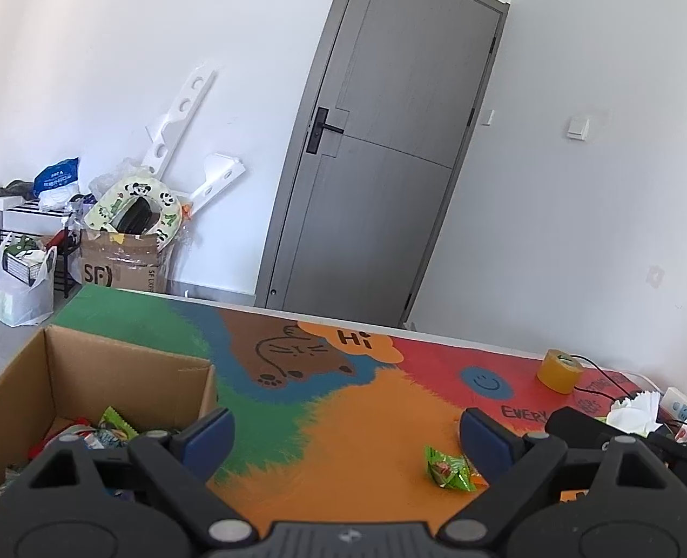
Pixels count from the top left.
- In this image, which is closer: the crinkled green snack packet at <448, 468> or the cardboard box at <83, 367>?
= cardboard box
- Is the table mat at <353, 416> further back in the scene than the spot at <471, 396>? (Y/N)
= N
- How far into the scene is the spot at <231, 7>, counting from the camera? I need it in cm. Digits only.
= 151.5
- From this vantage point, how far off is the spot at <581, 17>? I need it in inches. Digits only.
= 44.4
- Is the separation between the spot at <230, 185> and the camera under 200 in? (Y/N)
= Y
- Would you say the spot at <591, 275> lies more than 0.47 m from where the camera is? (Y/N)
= Y
